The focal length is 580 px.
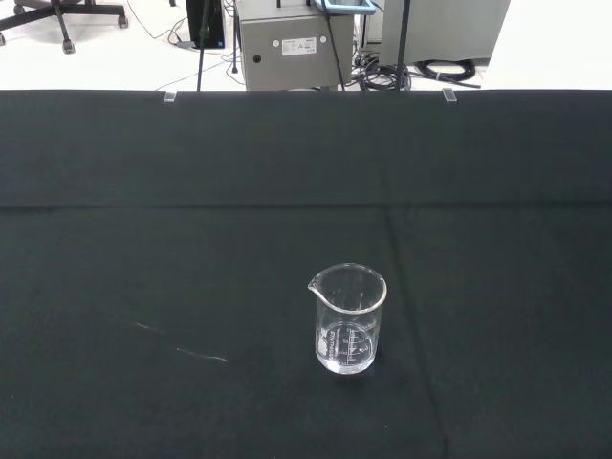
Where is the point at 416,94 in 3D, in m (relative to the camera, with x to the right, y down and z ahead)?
(0.195, -0.246, 1.057)

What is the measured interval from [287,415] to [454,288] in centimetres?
25.7

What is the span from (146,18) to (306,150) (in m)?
2.408

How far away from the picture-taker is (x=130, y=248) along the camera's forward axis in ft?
2.408

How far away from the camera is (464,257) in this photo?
73.2cm

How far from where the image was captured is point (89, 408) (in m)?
0.563

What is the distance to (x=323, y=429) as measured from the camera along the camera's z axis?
0.550 metres

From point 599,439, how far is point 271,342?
32.9 centimetres

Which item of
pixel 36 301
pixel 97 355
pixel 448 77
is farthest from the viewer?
pixel 448 77

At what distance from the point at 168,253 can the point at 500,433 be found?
0.427 m

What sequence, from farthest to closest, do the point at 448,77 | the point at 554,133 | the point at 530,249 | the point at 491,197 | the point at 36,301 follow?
the point at 448,77, the point at 554,133, the point at 491,197, the point at 530,249, the point at 36,301

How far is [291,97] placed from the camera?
3.416 feet

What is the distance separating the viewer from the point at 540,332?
0.646 meters

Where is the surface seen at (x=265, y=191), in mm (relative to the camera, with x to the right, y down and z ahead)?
(-61, -55, 828)

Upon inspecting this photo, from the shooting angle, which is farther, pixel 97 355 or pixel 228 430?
pixel 97 355

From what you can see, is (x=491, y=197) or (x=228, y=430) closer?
(x=228, y=430)

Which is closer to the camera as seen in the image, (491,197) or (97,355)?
(97,355)

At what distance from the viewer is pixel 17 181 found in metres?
0.834

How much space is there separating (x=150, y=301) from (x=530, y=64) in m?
1.336

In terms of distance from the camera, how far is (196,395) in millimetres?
575

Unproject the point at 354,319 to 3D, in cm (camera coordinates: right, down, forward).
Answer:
(4.3, 8.4, 54.5)

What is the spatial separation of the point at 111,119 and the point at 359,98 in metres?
0.425

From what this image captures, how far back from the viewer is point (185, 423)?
553 millimetres
